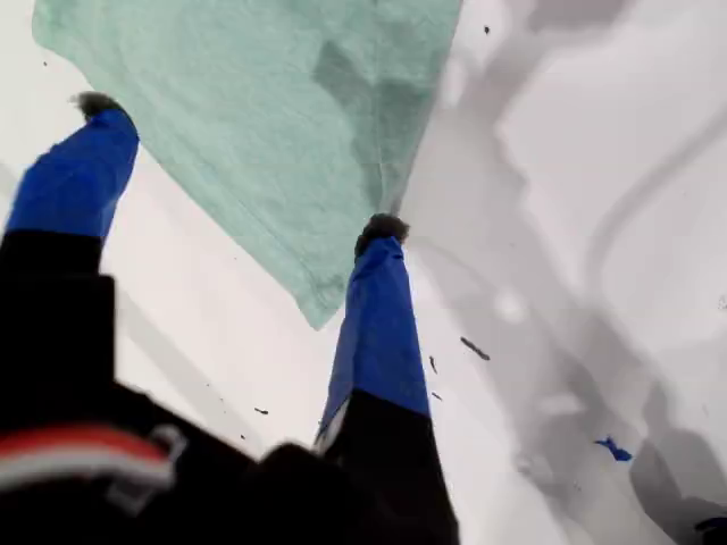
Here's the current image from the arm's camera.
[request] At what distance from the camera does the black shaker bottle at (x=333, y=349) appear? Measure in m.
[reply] no black shaker bottle visible
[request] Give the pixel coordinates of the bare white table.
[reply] (x=591, y=251)
